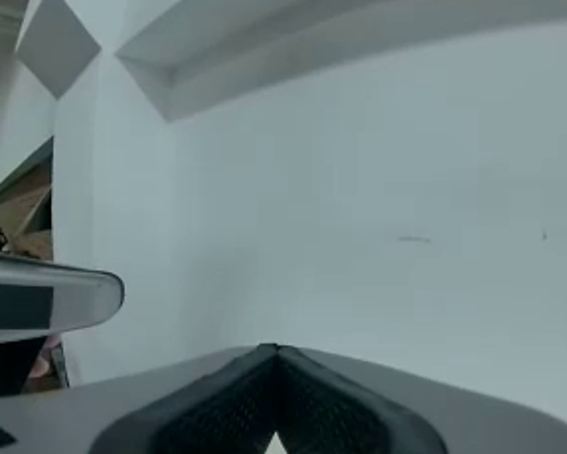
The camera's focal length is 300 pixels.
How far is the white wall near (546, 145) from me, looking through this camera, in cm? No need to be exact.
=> 30
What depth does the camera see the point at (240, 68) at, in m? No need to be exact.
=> 0.58
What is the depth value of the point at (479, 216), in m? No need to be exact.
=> 0.35
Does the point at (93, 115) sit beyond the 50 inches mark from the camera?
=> no
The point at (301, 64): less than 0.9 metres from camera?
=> yes
